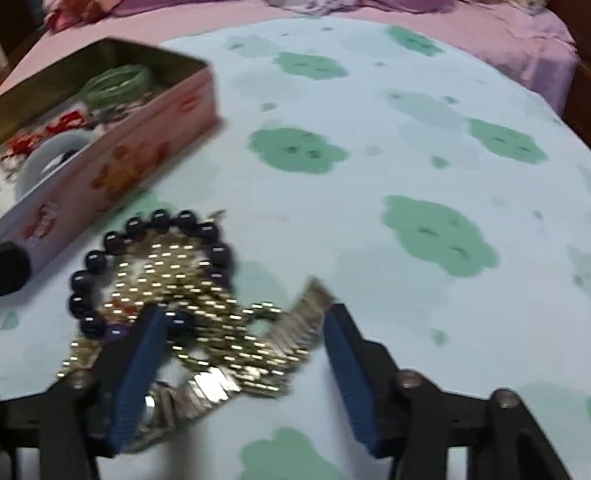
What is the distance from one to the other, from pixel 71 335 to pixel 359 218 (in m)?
0.16

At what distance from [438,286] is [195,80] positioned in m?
0.19

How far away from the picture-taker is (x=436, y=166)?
211 mm

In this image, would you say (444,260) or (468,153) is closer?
(444,260)

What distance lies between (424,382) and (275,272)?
0.10 m

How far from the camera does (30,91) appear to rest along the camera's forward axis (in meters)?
0.21

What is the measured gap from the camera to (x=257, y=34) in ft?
1.09

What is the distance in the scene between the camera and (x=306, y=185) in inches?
7.95

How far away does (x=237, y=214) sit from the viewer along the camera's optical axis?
18.9 cm

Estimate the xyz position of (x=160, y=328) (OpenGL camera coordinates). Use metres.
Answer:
(-0.043, -0.029, -0.106)

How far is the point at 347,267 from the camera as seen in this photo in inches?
6.64

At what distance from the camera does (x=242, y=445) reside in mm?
117

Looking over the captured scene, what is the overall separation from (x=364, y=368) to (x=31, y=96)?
1.027 feet

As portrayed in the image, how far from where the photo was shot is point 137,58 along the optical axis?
0.826ft

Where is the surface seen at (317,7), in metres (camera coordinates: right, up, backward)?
(0.080, 0.603, -0.778)

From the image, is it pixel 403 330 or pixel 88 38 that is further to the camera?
pixel 88 38

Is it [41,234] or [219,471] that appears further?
[41,234]

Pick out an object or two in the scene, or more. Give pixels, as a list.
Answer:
- metal watch band (296, 324)
